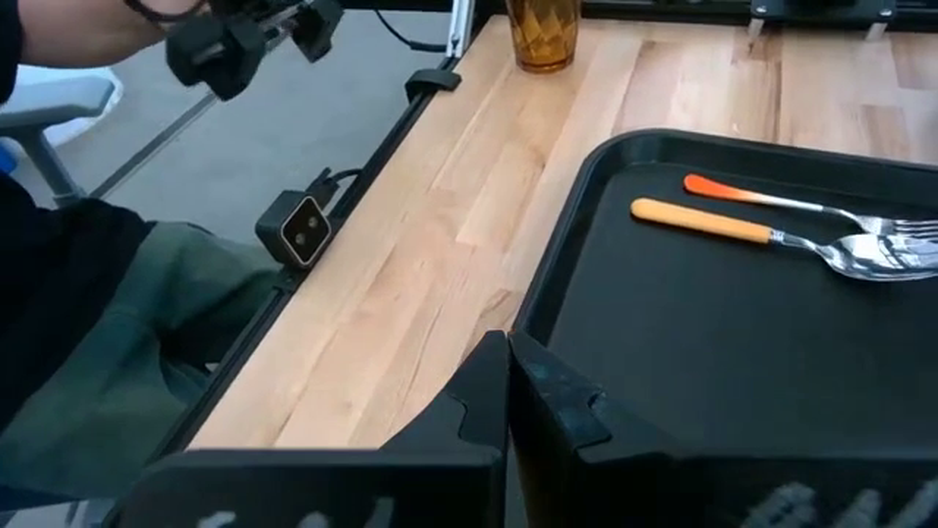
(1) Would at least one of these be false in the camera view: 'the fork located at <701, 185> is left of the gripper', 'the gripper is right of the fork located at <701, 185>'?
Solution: yes
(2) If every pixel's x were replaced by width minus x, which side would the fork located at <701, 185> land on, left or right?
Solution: left
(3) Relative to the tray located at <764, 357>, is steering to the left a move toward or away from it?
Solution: away from
